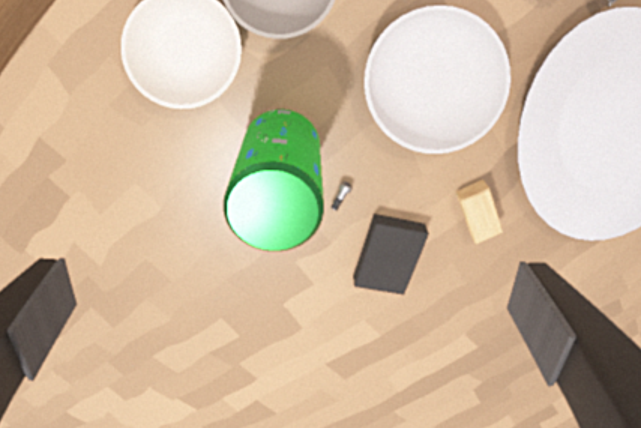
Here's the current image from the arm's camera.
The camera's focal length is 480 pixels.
approach-axis distance from the gripper tips to the can: 19.4cm
the bowl seen at (437, 80) left-right relation to gripper: right
in-plane offset from the gripper axis to the bowl seen at (180, 48): 9.2cm left, then 0.8cm up
